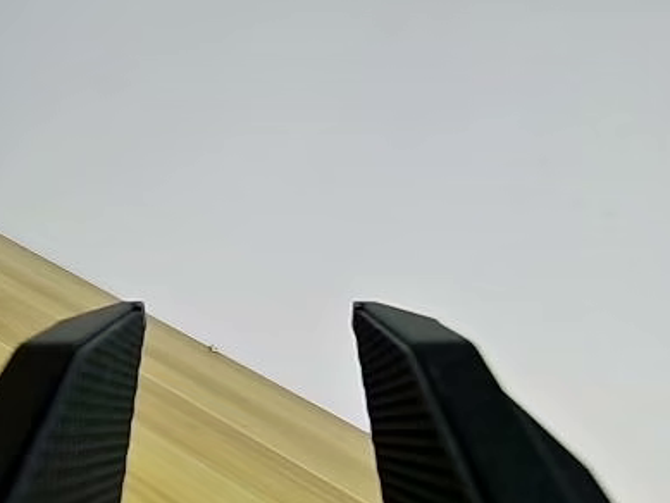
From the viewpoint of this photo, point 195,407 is 57.9 cm away.
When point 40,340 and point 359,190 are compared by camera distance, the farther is point 359,190.
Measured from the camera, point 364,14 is 73.4 cm away.
